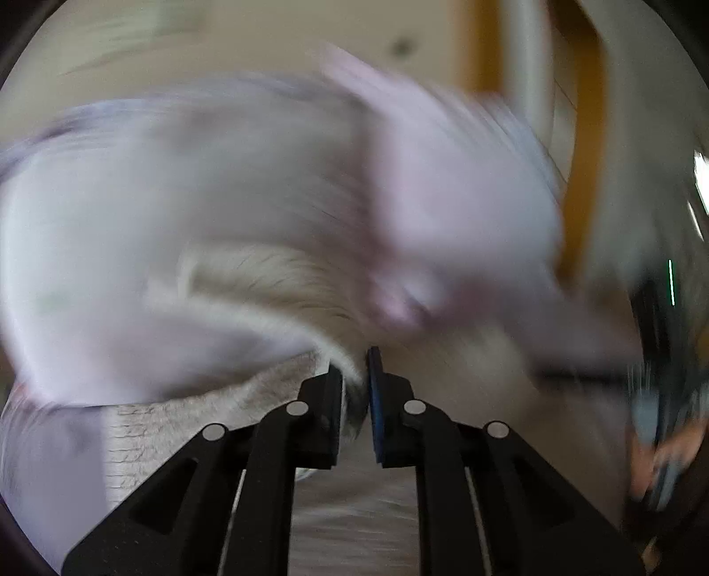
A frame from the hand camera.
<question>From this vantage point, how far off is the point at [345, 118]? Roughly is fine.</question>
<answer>24 centimeters.</answer>
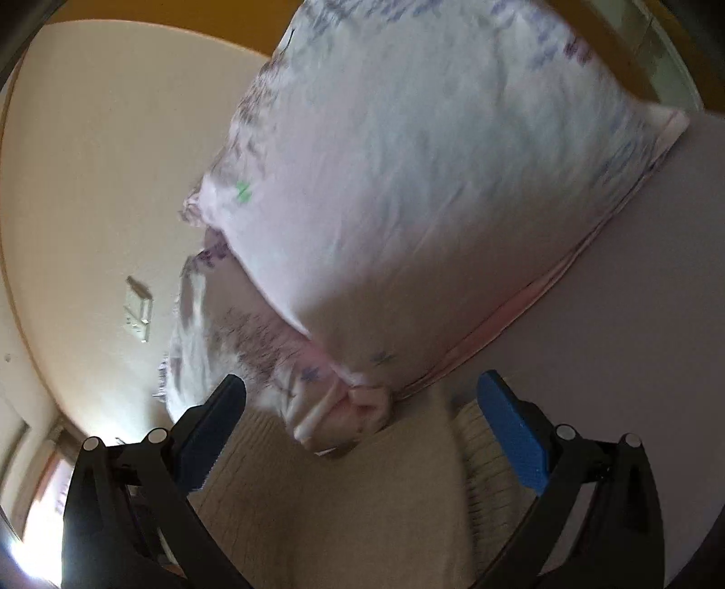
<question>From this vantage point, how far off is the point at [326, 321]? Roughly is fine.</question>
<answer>25 centimeters.</answer>
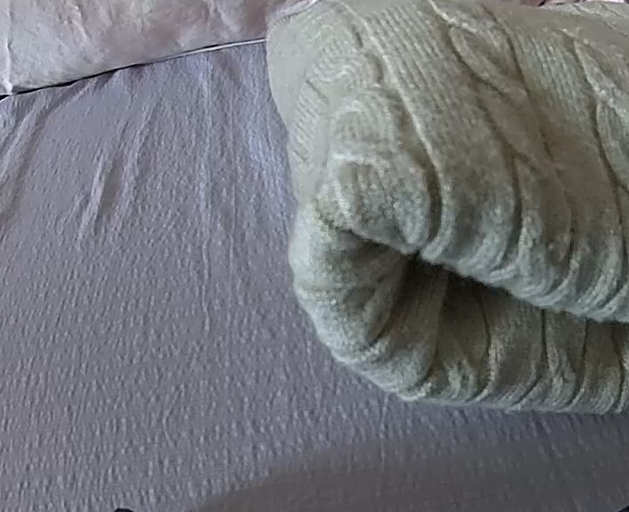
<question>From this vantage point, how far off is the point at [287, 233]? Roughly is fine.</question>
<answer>18 centimeters.</answer>
